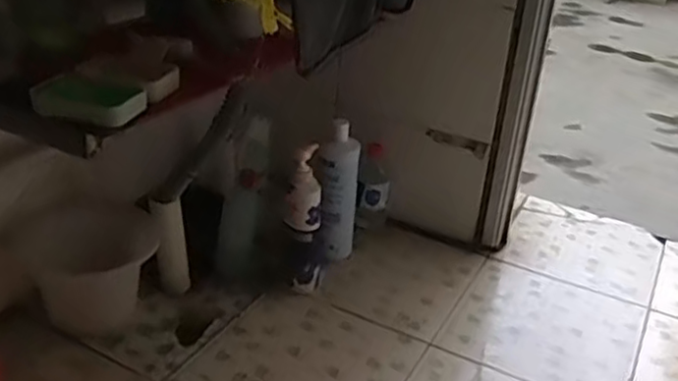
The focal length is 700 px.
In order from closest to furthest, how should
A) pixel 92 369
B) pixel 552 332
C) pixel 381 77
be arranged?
pixel 92 369 < pixel 552 332 < pixel 381 77

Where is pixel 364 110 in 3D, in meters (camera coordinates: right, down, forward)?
(0.048, -0.154, 1.336)

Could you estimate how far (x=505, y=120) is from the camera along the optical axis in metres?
1.295

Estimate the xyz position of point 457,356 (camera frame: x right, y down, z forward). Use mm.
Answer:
(188, 264, 1105)

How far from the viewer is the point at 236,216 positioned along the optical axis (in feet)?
4.250

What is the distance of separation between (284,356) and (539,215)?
69.9 centimetres

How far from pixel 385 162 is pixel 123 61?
0.654 metres

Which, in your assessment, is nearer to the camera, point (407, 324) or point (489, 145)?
point (407, 324)

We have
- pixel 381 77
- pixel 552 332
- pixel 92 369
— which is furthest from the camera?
pixel 381 77

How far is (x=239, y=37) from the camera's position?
103.0 centimetres

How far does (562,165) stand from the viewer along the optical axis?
2.118m

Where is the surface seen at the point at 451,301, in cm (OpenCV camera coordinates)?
(19.8, 19.6, 122.7)

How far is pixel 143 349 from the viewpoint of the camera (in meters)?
1.076

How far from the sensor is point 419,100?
4.272 ft

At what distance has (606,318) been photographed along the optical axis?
120.5 cm

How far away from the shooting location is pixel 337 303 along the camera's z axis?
3.967 ft

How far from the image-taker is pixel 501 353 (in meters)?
1.117

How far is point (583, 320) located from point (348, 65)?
615 mm

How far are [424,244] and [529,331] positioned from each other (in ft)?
0.963

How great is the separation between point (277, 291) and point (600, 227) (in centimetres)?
71.3

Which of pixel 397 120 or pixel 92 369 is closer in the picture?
pixel 92 369

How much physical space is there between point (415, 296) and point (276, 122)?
1.495ft

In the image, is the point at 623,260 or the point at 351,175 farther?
the point at 623,260
